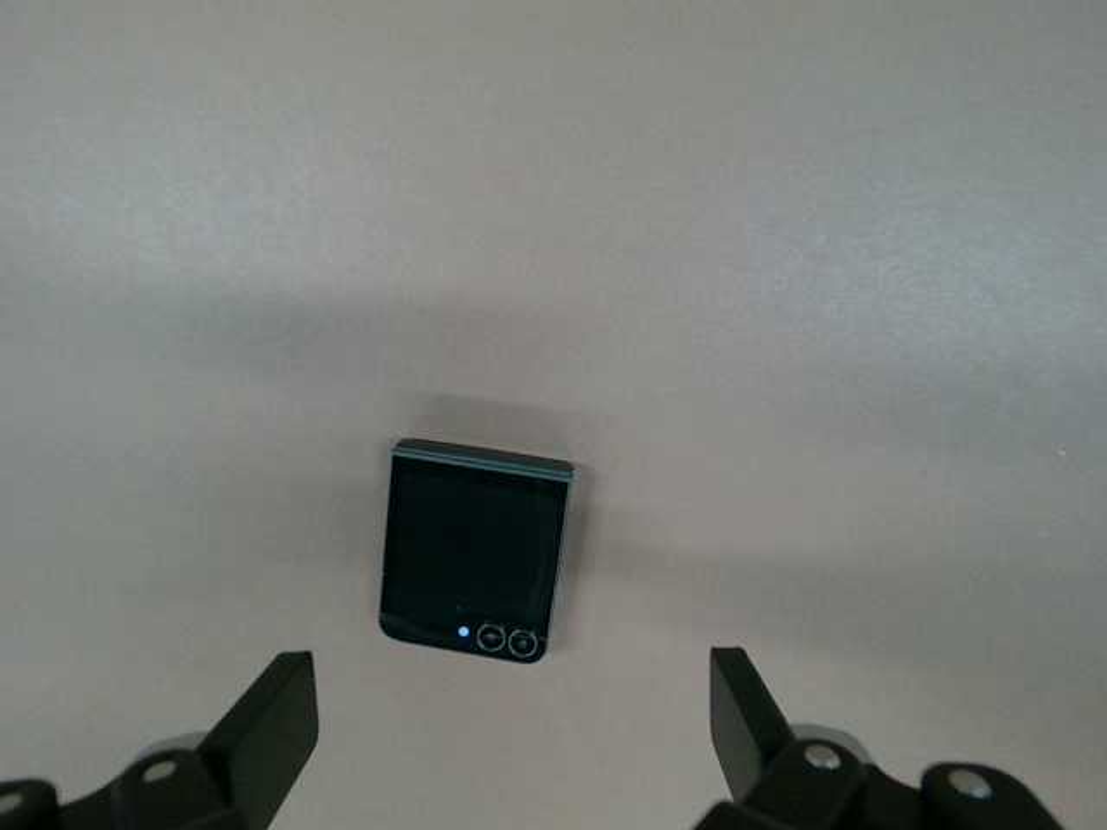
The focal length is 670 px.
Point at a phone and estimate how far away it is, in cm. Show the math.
Location: (478, 543)
Opposite edges: (455, 651), (485, 448)
Apparent size = sqrt((485 - 455)**2 + (651 - 448)**2) = 205 px
True size ~ 8.4 cm
Distance from the camera = focal length * true size / apparent size = 670 * 8.4 / 205 = 27.5 cm
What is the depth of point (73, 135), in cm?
26.5
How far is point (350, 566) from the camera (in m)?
0.284
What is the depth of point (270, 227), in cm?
26.3
